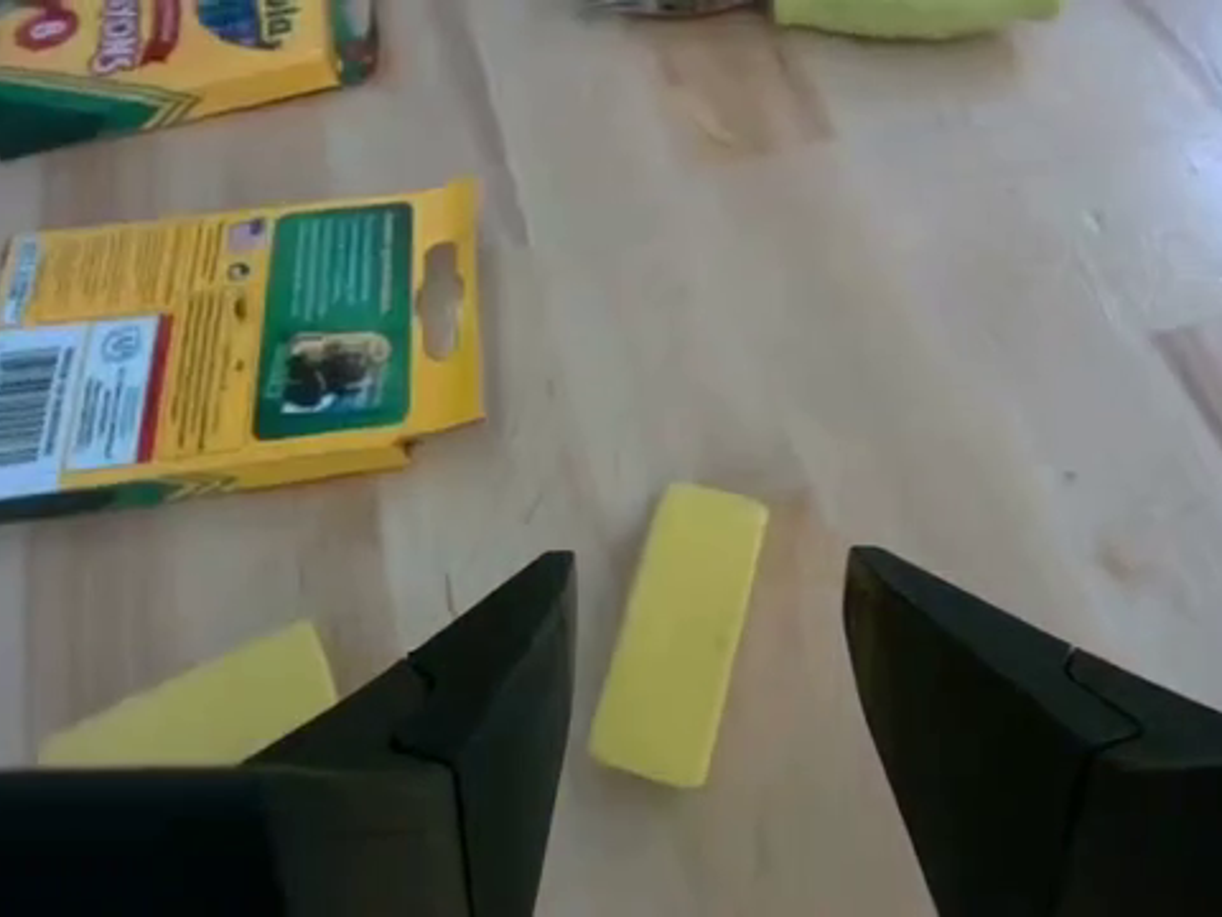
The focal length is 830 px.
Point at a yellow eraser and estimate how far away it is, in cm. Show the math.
Position in the image: (655, 734)
Endpoints: (643, 775), (714, 490)
Span in the image = √((714 − 643)² + (775 − 490)²) = 294 px
True span ≈ 5.7 cm
Distance = focal length × true span / span in the image = 830 × 5.7 / 294 = 16.1 cm
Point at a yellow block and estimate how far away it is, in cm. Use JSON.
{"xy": [202, 722], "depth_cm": 14.8}
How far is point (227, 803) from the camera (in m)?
0.036
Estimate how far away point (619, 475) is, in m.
0.179
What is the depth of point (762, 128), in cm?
22.1
